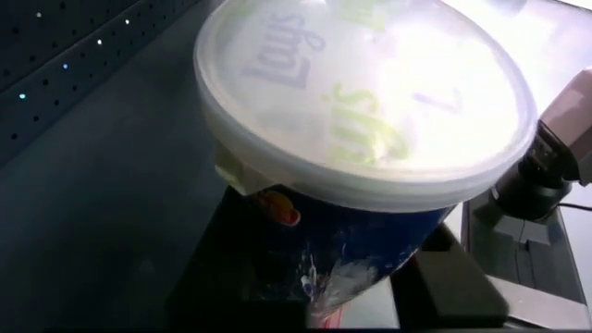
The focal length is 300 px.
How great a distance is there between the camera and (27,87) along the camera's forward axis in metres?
0.268

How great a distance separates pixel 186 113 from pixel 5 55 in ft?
0.492

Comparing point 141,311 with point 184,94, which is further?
point 184,94

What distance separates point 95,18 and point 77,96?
0.087 metres

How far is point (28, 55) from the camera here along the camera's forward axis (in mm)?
265

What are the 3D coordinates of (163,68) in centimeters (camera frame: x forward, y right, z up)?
(37.8, -16.8, 13.0)

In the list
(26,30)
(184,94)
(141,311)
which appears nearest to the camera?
(141,311)

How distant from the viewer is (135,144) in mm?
297

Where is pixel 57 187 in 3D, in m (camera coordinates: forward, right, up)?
(0.257, -0.205, -0.013)

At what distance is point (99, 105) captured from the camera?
321 mm

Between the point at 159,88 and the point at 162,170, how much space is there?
0.126 meters

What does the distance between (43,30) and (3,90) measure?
6.6cm

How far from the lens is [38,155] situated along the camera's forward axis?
27.2cm

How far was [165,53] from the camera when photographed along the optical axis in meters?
0.399

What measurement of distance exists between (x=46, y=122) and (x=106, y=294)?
0.629ft

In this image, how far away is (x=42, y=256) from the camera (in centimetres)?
22.2

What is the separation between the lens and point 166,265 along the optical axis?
0.229 meters

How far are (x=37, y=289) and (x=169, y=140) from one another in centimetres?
15.9

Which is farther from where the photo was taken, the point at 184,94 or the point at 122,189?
the point at 184,94

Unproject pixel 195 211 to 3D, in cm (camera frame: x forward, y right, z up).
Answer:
(25.9, -8.7, -3.4)

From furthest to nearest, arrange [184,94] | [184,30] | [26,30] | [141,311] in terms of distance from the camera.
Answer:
[184,30] → [184,94] → [26,30] → [141,311]

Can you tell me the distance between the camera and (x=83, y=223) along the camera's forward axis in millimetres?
241
